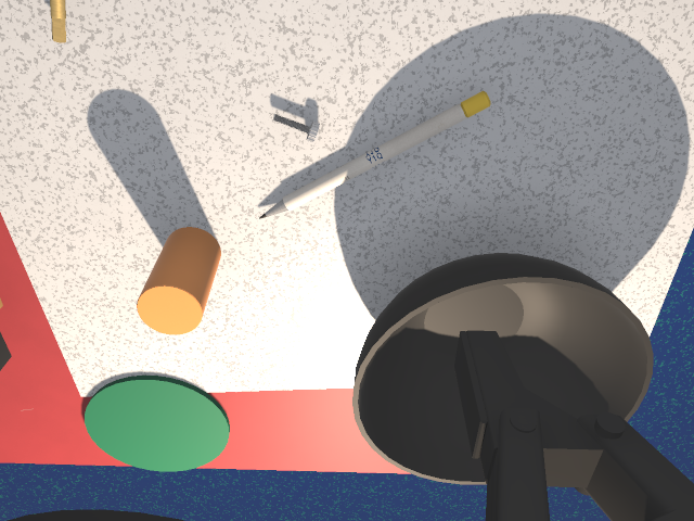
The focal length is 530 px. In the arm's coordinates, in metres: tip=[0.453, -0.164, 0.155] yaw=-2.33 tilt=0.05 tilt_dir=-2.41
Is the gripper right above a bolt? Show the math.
Bolt: at (300, 127)
Going straight down, the gripper lands at: (282, 109)
Error right in the image ≈ 0.009 m
Error up in the image ≈ -0.007 m
Image right, in the arm's axes = (cos(yaw), sin(yaw)) = (cos(-2.33), sin(-2.33)) = (-0.688, -0.725)
Image up, in the arm's axes = (-sin(yaw), cos(yaw)) = (0.725, -0.688)
Move = error right · image right + error up · image up = 0.009 · (-0.688, -0.725) + (-0.007) · (0.725, -0.688) = (-0.011, -0.002) m
Goal = tip + move = (0.453, -0.164) + (-0.011, -0.002) = (0.442, -0.166) m
Length of the move = √((-0.011)² + (-0.002)²) = 0.011 m
Lined up (within 0.02 m)? 0.011 < 0.02, so yes
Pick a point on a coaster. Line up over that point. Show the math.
Coaster: at (157, 423)
Going straight down, the gripper lands at: (282, 109)
Error right in the image ≈ -0.102 m
Error up in the image ≈ -0.224 m
Image right, in the arm's axes = (cos(yaw), sin(yaw)) = (cos(-2.33), sin(-2.33)) = (-0.688, -0.725)
Image up, in the arm's axes = (-sin(yaw), cos(yaw)) = (0.725, -0.688)
Move = error right · image right + error up · image up = -0.102 · (-0.688, -0.725) + (-0.224) · (0.725, -0.688) = (-0.092, 0.228) m
Goal = tip + move = (0.453, -0.164) + (-0.092, 0.228) = (0.361, 0.064) m
Length of the move = √((-0.092)² + 0.228²) = 0.246 m
Already lined up (within 0.02 m)? 0.246 ≥ 0.02, so no
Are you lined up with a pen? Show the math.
Pen: at (382, 153)
Going straight down, the gripper lands at: (282, 109)
Error right in the image ≈ 0.048 m
Error up in the image ≈ -0.019 m
Image right, in the arm's axes = (cos(yaw), sin(yaw)) = (cos(-2.33), sin(-2.33)) = (-0.688, -0.725)
Image up, in the arm's axes = (-sin(yaw), cos(yaw)) = (0.725, -0.688)
Move = error right · image right + error up · image up = 0.048 · (-0.688, -0.725) + (-0.019) · (0.725, -0.688) = (-0.047, -0.022) m
Goal = tip + move = (0.453, -0.164) + (-0.047, -0.022) = (0.406, -0.186) m
Length of the move = √((-0.047)² + (-0.022)²) = 0.052 m
Lined up (within 0.02 m)? 0.052 ≥ 0.02, so no
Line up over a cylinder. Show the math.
Cylinder: at (180, 282)
Going straight down, the gripper lands at: (282, 109)
Error right in the image ≈ -0.048 m
Error up in the image ≈ -0.067 m
Image right, in the arm's axes = (cos(yaw), sin(yaw)) = (cos(-2.33), sin(-2.33)) = (-0.688, -0.725)
Image up, in the arm's axes = (-sin(yaw), cos(yaw)) = (0.725, -0.688)
Move = error right · image right + error up · image up = -0.048 · (-0.688, -0.725) + (-0.067) · (0.725, -0.688) = (-0.016, 0.081) m
Goal = tip + move = (0.453, -0.164) + (-0.016, 0.081) = (0.437, -0.083) m
Length of the move = √((-0.016)² + 0.081²) = 0.083 m
Already lined up (within 0.02 m)? 0.083 ≥ 0.02, so no
